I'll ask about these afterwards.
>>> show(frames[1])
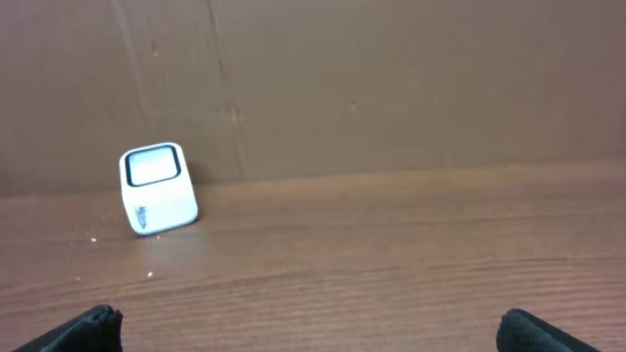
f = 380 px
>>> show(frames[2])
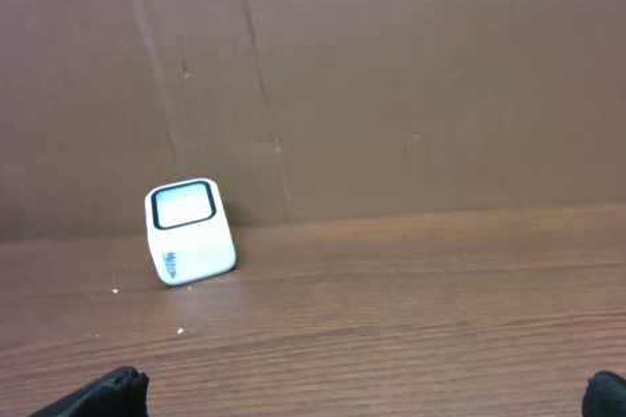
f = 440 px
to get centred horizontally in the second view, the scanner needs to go right.
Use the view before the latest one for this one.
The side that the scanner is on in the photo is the left.
